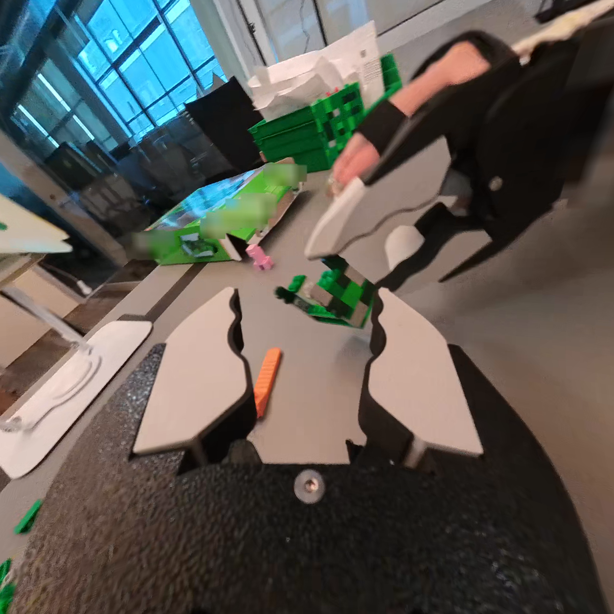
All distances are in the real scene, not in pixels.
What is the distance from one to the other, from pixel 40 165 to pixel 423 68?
4412 millimetres

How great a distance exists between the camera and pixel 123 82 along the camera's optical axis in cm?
408.8

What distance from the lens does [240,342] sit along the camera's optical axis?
106 mm

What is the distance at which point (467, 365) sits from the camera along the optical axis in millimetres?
81

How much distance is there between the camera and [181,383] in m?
0.075

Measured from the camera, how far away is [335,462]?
0.176 meters

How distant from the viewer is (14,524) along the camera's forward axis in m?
0.249

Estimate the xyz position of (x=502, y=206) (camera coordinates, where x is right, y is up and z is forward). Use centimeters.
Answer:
(10.8, 5.5, 14.2)

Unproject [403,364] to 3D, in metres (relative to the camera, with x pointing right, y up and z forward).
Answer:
(0.031, -0.018, 0.082)

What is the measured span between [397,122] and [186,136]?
427.4cm

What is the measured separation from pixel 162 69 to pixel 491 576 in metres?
5.795

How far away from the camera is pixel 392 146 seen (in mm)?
122

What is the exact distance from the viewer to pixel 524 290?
206mm

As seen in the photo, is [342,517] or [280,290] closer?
[342,517]

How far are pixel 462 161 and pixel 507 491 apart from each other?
5.65 inches

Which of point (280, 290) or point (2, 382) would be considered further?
point (2, 382)

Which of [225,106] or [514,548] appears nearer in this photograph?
[514,548]

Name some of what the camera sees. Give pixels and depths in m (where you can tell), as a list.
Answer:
- assembly [338, 298]: 0.167 m
- opened green lego box [205, 230]
- orange brick separator [269, 378]: 0.239 m
- larger green build [319, 132]
